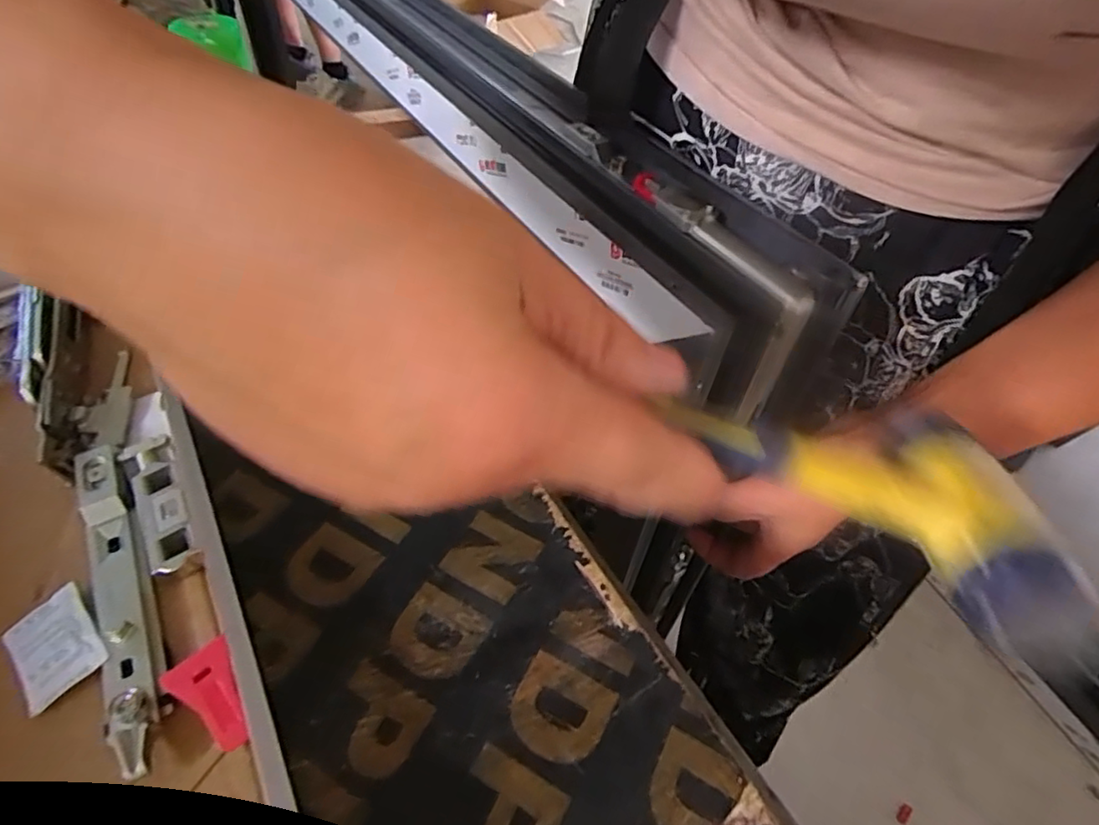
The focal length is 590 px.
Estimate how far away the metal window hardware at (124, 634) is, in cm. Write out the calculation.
Edge pixels: (104, 445), (145, 774)
True size ≈ 12.1 cm
Size in the image = √((145 − 104)² + (774 − 445)²) = 332 px
Depth = focal length × true size ÷ size in the image = 590 × 12.1 ÷ 332 = 21.5 cm
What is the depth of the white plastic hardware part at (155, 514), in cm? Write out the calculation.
Edge pixels: (142, 442), (173, 572)
True size ≈ 5.4 cm
Size in the image = √((173 − 142)² + (572 − 442)²) = 134 px
Depth = focal length × true size ÷ size in the image = 590 × 5.4 ÷ 134 = 23.8 cm
